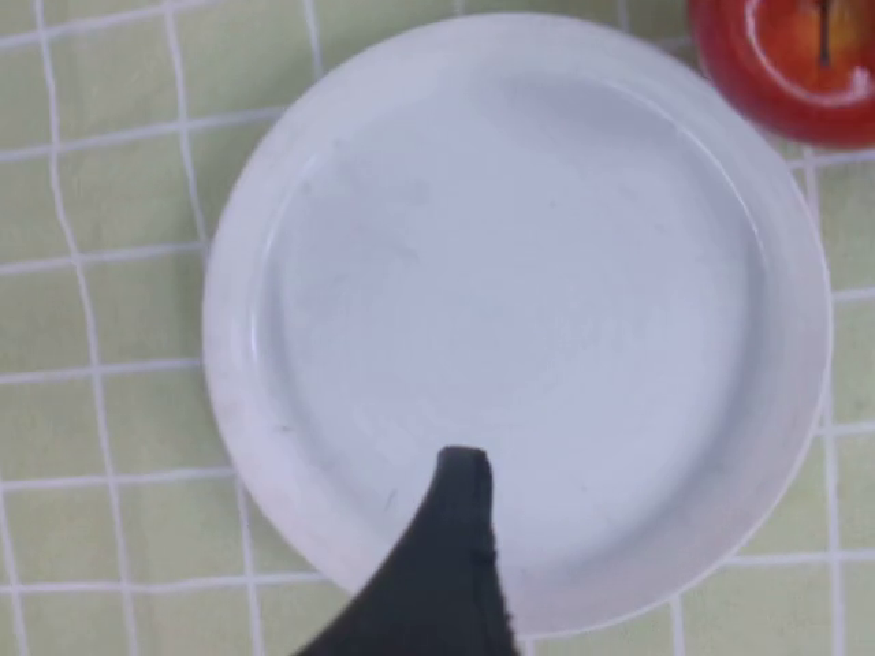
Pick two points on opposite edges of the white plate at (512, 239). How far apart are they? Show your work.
Actual span ~ 19.1 cm
Opposite edges: (215, 244), (821, 393)
Span in pixels = sqrt((821 - 215)**2 + (393 - 244)**2) = 624 px
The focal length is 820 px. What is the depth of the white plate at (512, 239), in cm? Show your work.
Distance = focal length * actual span / span in pixels = 820 * 19.1 / 624 = 25.1 cm
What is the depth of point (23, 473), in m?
0.314
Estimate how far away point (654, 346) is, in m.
0.261
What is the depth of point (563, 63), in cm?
25.0
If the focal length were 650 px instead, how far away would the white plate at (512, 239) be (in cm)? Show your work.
Distance = focal length * actual span / span in pixels = 650 * 19.1 / 624 = 19.9 cm
